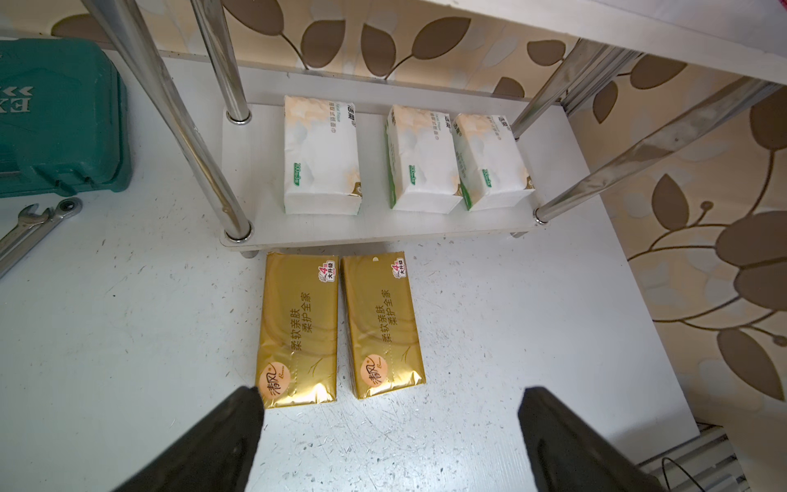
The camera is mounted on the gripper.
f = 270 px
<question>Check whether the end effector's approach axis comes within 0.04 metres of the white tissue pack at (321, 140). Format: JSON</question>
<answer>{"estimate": false}</answer>
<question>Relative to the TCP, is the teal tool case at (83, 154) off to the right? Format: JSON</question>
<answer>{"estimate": false}</answer>
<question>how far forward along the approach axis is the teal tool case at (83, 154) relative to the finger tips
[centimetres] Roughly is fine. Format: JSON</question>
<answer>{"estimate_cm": 26}</answer>
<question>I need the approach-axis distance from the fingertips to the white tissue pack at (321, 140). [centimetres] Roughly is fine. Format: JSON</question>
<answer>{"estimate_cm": 28}</answer>
